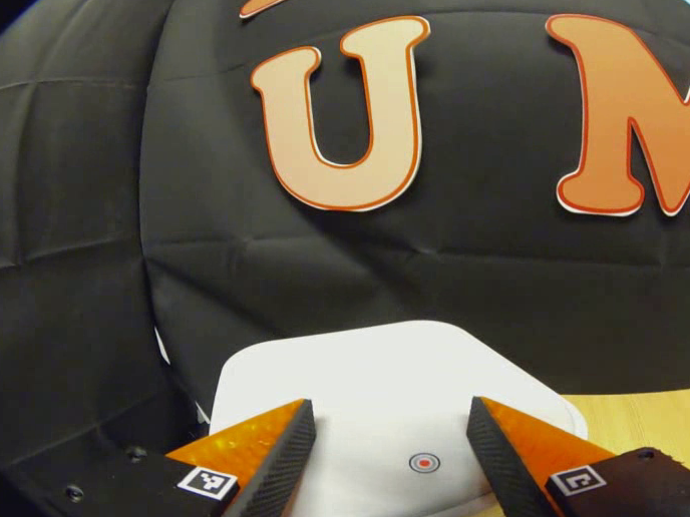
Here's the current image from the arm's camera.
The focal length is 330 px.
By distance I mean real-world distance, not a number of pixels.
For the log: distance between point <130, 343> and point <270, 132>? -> 61.8 centimeters
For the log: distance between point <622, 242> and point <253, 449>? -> 45.6 centimeters
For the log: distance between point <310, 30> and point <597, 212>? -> 55.1 centimeters
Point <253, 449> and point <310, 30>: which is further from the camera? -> Point <310, 30>
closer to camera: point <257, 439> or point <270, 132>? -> Point <257, 439>
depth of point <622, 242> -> 29.7 centimeters
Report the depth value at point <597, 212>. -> 30.2 centimeters
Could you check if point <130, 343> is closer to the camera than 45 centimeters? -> No
